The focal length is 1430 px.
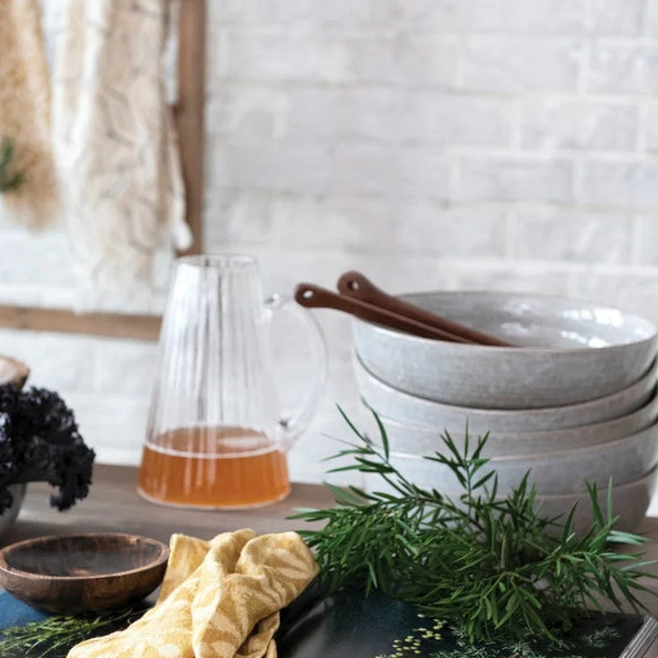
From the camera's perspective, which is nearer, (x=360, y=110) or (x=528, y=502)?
(x=528, y=502)

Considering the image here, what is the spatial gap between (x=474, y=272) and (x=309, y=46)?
445 millimetres

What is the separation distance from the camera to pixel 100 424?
2.45 metres

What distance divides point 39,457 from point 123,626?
0.69 ft

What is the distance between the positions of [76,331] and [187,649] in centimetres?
171

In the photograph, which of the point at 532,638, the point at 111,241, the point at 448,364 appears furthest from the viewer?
the point at 111,241

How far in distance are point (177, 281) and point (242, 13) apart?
124 centimetres

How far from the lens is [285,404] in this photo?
232cm

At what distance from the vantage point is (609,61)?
2227 millimetres

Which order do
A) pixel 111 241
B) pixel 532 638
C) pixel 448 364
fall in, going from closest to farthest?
pixel 532 638, pixel 448 364, pixel 111 241

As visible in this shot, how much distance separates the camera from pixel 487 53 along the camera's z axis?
2.25 m

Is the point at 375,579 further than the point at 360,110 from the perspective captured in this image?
No

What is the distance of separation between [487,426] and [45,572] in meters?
0.32

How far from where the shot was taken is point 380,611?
89 centimetres

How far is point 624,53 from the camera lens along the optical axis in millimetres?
2221

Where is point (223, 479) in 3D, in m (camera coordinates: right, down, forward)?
(-0.09, 0.12, 1.16)

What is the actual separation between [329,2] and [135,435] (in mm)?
789

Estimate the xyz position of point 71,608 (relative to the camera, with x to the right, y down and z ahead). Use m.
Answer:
(-0.16, 0.17, 0.86)

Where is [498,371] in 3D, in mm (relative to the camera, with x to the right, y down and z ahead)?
(117, 30, 1003)

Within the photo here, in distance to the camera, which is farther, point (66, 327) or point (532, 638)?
point (66, 327)

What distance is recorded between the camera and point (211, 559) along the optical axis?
849 mm

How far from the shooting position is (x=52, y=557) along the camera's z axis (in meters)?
0.91

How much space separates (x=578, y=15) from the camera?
7.29 ft
